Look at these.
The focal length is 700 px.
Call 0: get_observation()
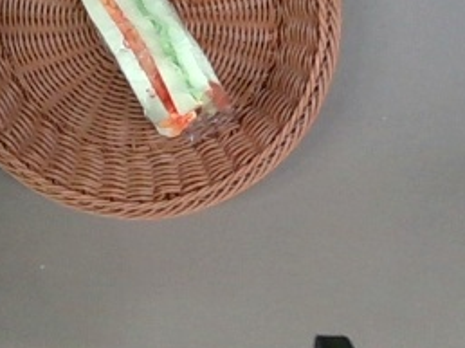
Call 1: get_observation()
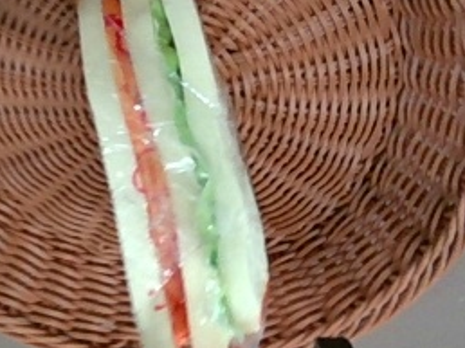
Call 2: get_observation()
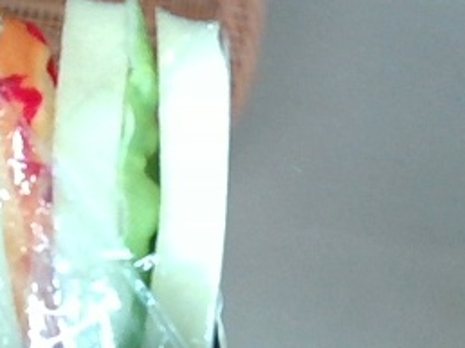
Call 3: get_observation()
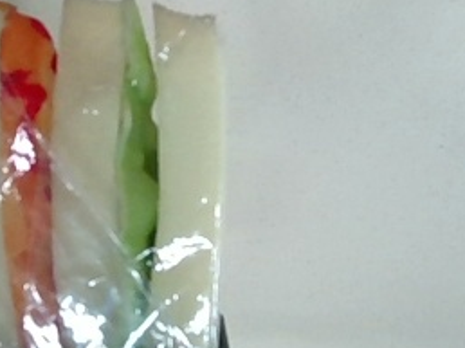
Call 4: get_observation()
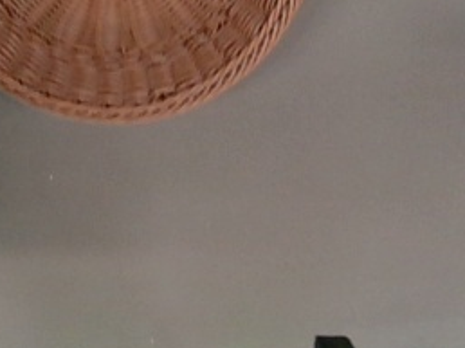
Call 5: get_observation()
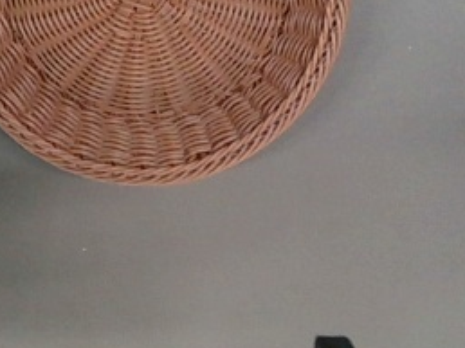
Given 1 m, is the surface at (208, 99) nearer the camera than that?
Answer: yep
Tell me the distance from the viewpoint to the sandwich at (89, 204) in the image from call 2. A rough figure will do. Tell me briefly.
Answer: Somewhere near 0.12 m.
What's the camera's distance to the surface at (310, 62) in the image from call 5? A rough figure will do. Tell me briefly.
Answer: About 0.50 m.
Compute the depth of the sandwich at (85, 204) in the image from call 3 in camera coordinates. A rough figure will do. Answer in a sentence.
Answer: That's 0.13 m.
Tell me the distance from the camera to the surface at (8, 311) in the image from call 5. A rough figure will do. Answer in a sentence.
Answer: The depth is 0.63 m.
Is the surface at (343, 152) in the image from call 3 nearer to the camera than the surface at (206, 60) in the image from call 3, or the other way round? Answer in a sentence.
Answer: The surface at (206, 60) in the image from call 3 sits closer.
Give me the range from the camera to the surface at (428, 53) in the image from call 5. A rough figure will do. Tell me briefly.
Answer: 0.56 m.
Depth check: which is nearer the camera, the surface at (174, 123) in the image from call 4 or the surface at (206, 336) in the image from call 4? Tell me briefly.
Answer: Closer: the surface at (174, 123) in the image from call 4
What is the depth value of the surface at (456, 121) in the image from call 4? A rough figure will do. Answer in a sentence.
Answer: That's 0.63 m.
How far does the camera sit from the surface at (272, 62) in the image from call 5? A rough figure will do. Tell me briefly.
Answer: About 0.54 m from the camera.
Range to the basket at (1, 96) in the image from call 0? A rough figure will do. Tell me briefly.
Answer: Around 0.53 m.
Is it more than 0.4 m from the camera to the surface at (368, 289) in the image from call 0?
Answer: yep
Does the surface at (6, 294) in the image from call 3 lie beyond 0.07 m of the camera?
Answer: yep
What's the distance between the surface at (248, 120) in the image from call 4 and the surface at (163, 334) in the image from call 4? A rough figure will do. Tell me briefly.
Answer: approx 0.26 m
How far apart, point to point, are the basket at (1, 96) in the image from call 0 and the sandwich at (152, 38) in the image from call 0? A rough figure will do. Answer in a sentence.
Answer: It comes to 0.15 m.
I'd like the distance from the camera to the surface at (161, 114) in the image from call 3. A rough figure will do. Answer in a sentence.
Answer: I'd estimate 0.13 m.
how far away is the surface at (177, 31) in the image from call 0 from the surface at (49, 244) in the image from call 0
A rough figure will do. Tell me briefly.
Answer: Looks like 0.25 m.
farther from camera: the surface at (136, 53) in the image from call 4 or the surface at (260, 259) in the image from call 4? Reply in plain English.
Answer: The surface at (260, 259) in the image from call 4, I'd say.
